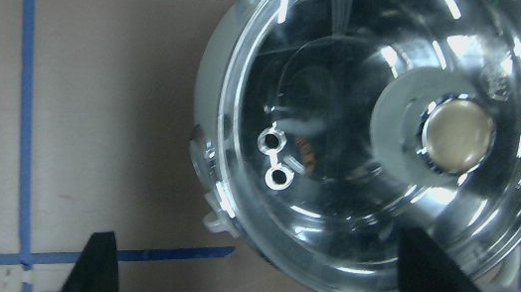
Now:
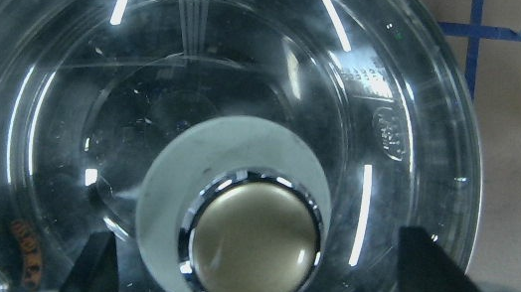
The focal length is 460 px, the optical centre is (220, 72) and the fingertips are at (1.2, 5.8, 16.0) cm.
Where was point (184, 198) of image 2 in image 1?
[404, 116]
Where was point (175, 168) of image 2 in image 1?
[394, 100]
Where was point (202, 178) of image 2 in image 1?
[413, 103]
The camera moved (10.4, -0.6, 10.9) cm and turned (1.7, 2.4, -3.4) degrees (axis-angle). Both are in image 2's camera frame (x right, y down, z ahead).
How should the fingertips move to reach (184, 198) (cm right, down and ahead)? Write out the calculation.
Same point in image 1: (404, 116)
Lens distortion: small
With the camera's turn undone = (404, 116) rotated by (-1.7, -2.4, 3.4) degrees = (379, 139)
Parallax in x = 379 - 184 = 195 px
Pixels from centre = 379 - 220 = 159 px
Depth = (focal length · move right - pixels from centre · move ahead) / parallax = (460 · 10.4 - 159 · 10.9) / 195 = (4784 - 1733.1) / 195 = 3050.9 / 195 = 15.6 cm
Right of the camera = (x - centre x) · depth / focal length = (184 - 220) · 15.6 / 460 = -1.2 cm
Down from the camera = (y - centre y) · depth / focal length = (198 - 72) · 15.6 / 460 = 4.3 cm
Offset = (right, down, depth) - fingertips = (-1.2, 4.3, 15.6) - (1.2, 5.8, 16.0) = (-2.4, -1.5, -0.4) cm
Between the fingers? maybe
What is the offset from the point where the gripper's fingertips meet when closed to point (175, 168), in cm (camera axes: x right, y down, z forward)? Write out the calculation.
Same point in image 1: (394, 100)
Lens distortion: small
With the camera's turn undone = (394, 100) rotated by (-1.7, -2.4, 3.4) degrees = (370, 123)
Parallax in x = 370 - 175 = 195 px
Pixels from centre = 370 - 220 = 150 px
Depth = (focal length · move right - pixels from centre · move ahead) / parallax = (460 · 10.4 - 150 · 10.9) / 195 = (4784 - 1635) / 195 = 3149 / 195 = 16.1 cm
Right of the camera = (x - centre x) · depth / focal length = (175 - 220) · 16.1 / 460 = -1.6 cm
Down from the camera = (y - centre y) · depth / focal length = (168 - 72) · 16.1 / 460 = 3.4 cm
Offset = (right, down, depth) - fingertips = (-1.6, 3.4, 16.1) - (1.2, 5.8, 16.0) = (-2.8, -2.4, 0.1) cm
Between the fingers? no
